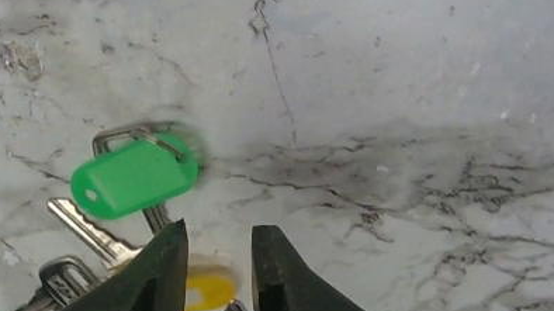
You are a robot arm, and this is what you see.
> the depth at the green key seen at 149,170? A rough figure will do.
18 cm.
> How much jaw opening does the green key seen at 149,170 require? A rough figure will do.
2 cm.
